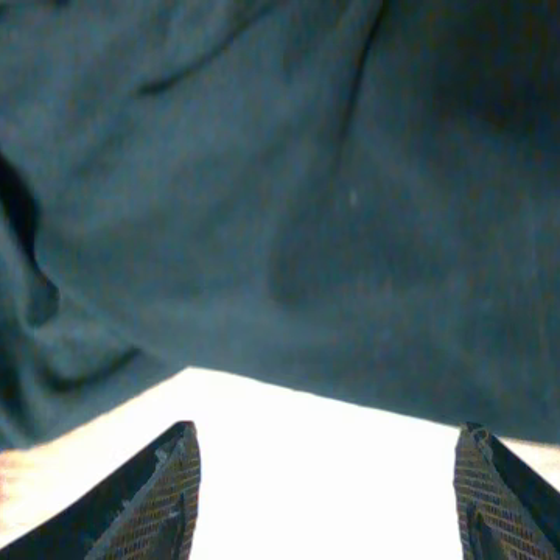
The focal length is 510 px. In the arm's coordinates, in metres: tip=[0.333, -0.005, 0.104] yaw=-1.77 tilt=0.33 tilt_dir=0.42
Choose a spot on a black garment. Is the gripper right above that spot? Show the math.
Black garment: at (361, 201)
Where the gripper would land: (385, 317)
Gap right in the picture ≈ -0.009 m
Gap up in the picture ≈ 0.047 m
Picture right, in the arm's axes = (cos(yaw), sin(yaw)) = (cos(-1.77), sin(-1.77)) = (-0.198, -0.980)
Picture up, in the arm's axes = (-sin(yaw), cos(yaw)) = (0.980, -0.198)
Move = gap right × picture right + gap up × picture up = -0.009 × (-0.198, -0.980) + 0.047 × (0.980, -0.198) = (0.048, 0.000) m
Target = tip + move = (0.333, -0.005) + (0.048, 0.000) = (0.381, -0.005) m
Length of the move = √(0.048² + 0.000²) = 0.048 m
Lined up (within 0.02 m)? 0.048 ≥ 0.02, so no
